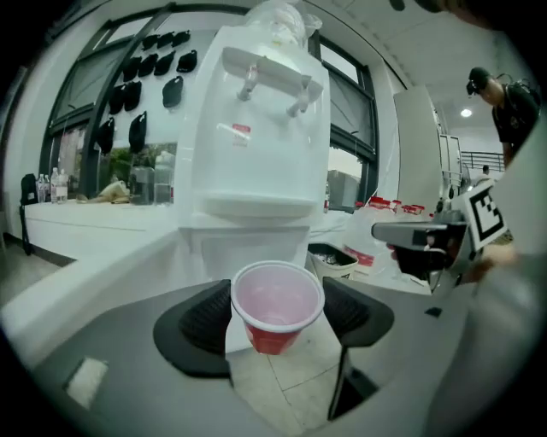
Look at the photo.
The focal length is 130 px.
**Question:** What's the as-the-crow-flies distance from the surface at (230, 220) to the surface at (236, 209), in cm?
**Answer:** 2.5 cm

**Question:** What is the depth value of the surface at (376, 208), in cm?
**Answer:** 52.7 cm

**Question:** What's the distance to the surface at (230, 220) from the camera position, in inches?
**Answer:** 7.9 in

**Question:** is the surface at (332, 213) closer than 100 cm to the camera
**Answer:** yes

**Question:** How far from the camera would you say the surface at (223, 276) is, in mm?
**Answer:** 268 mm

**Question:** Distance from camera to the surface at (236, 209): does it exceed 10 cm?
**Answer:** yes

